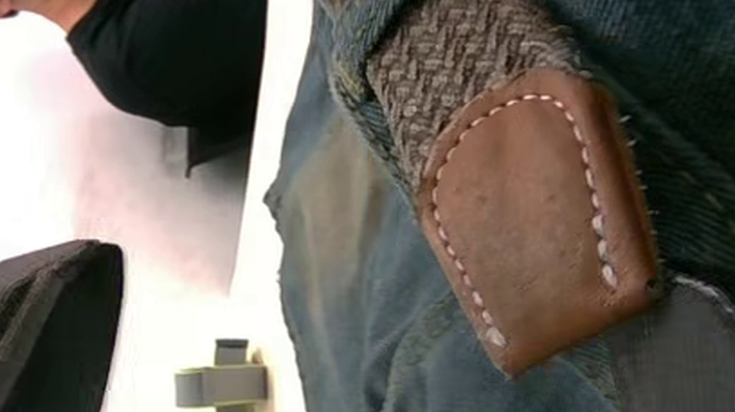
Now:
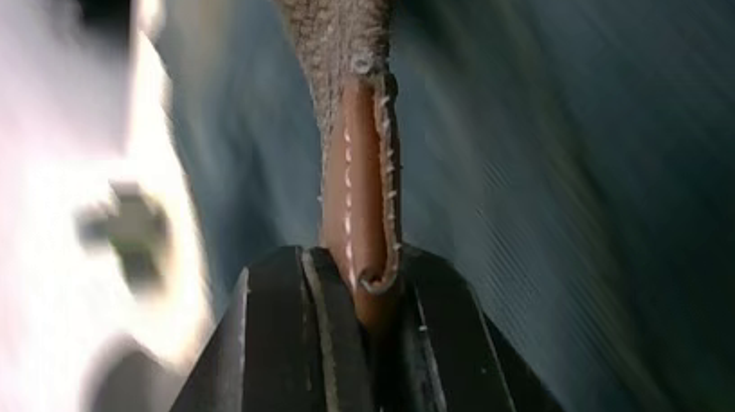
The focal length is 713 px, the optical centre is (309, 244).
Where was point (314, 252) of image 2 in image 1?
on the gripper
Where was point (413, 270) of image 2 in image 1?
on the gripper
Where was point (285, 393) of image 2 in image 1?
on the gripper
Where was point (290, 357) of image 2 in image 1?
on the gripper
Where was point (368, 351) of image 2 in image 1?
on the gripper
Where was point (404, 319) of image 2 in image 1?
on the gripper
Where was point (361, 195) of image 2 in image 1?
moved
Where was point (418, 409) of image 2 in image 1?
on the gripper
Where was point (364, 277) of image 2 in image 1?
moved
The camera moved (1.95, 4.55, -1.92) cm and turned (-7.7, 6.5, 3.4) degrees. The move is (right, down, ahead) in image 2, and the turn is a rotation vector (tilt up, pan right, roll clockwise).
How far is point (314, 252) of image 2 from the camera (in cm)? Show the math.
Same point in image 1: it moves with the camera, so can't triangulate
Depth by eye ≈ 8.0 cm
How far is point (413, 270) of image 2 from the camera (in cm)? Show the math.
Same point in image 1: it moves with the camera, so can't triangulate
Depth by eye ≈ 7.7 cm
